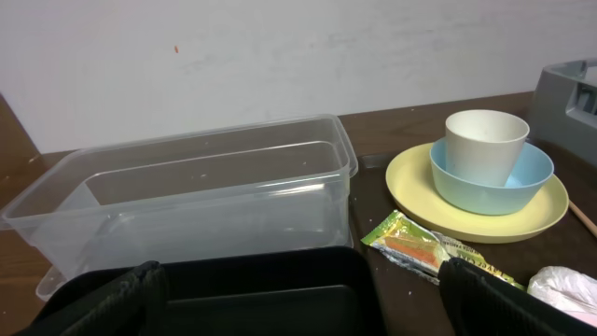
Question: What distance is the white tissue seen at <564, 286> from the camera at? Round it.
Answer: Approx. 9 in

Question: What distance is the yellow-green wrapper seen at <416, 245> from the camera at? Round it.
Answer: Approx. 12 in

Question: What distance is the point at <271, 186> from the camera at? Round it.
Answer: Approx. 10 in

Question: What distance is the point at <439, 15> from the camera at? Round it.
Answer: Approx. 21 in

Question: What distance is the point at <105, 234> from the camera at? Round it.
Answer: Approx. 11 in

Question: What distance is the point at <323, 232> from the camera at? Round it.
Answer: Approx. 12 in

